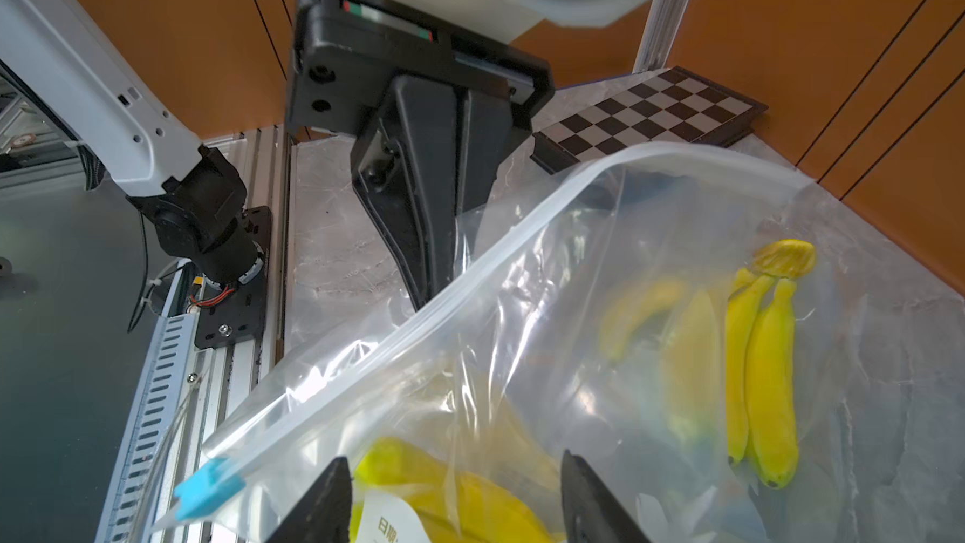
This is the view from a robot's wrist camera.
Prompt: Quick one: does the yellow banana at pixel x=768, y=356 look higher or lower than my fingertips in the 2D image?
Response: higher

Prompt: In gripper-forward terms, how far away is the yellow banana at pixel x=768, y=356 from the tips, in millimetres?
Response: 196

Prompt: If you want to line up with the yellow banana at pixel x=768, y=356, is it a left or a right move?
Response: right

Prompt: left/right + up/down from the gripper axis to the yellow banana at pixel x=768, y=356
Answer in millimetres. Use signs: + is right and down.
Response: (275, 121)

